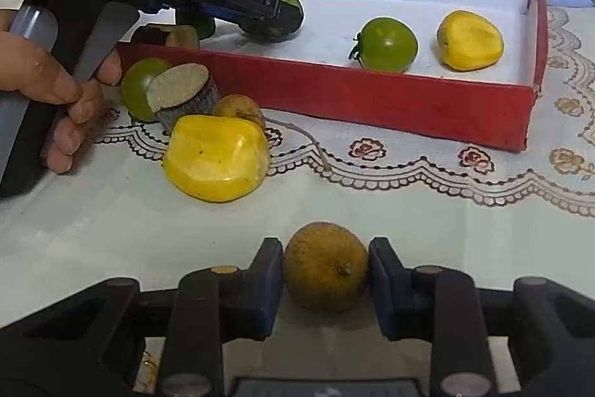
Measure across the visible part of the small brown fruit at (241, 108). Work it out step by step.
Physical size: about 2.2 cm
Endpoints: (219, 102), (262, 114)
Size in pixels = sqrt((262 - 219)^2 + (114 - 102)^2) = 45 px
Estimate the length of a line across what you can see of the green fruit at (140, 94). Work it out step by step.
Physical size: about 3.6 cm
Endpoints: (134, 119), (150, 57)
Size in pixels = sqrt((150 - 134)^2 + (119 - 57)^2) = 64 px
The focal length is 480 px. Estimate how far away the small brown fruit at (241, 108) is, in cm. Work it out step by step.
Distance from the camera = focal length * physical size / size in pixels = 480 * 2.2 / 45 = 23.5 cm
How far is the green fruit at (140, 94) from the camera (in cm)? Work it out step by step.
Distance from the camera = focal length * physical size / size in pixels = 480 * 3.6 / 64 = 27.0 cm
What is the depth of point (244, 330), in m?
0.091
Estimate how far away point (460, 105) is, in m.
0.213
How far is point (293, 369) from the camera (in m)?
0.135
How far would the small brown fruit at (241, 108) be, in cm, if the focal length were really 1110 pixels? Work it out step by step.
Distance from the camera = focal length * physical size / size in pixels = 1110 * 2.2 / 45 = 54.3 cm
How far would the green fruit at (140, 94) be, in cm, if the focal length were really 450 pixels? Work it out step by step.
Distance from the camera = focal length * physical size / size in pixels = 450 * 3.6 / 64 = 25.3 cm
